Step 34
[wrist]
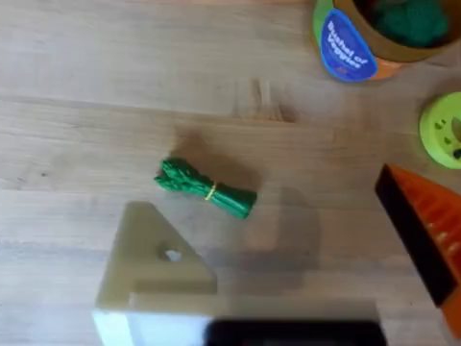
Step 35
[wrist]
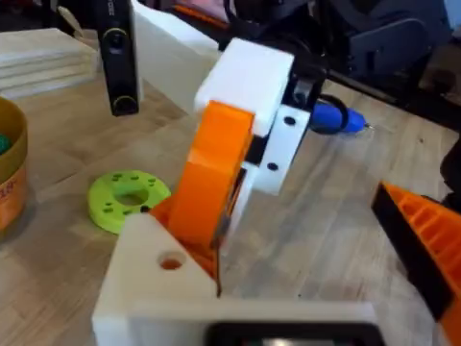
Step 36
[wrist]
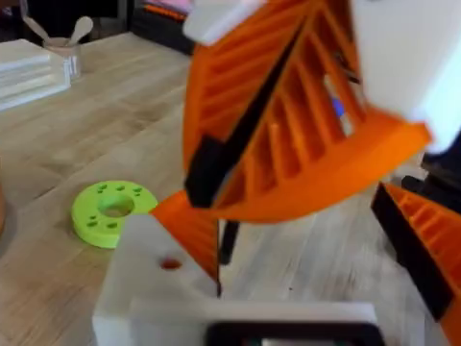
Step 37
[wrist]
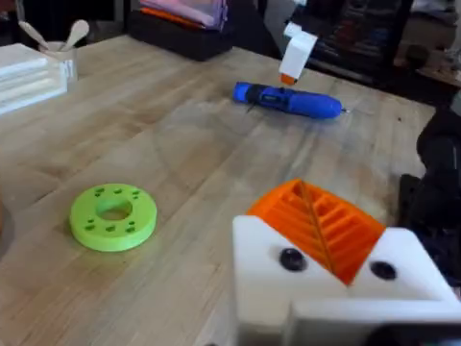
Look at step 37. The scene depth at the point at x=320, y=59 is 175 centimetres.
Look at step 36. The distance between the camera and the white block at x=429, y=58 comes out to 8 centimetres.
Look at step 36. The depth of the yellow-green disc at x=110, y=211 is 38 centimetres.
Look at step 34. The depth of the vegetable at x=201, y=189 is 33 centimetres.
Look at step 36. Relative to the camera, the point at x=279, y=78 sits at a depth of 13 centimetres.
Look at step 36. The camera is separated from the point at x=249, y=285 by 34 centimetres.
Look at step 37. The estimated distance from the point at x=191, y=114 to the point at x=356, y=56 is 134 centimetres.
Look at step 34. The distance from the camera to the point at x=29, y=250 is 31 centimetres.
